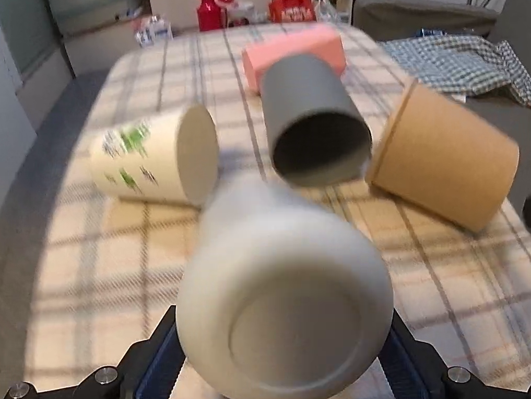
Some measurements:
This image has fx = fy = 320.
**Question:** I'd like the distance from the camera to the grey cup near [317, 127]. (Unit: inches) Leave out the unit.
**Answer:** 10.2

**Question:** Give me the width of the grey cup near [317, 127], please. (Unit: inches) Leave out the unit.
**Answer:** 2.4

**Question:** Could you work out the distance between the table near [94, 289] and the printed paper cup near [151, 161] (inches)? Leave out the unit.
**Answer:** 3.8

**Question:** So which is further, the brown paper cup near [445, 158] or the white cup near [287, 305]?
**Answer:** brown paper cup

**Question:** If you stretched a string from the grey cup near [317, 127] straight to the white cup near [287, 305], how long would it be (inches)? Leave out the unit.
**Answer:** 8.1

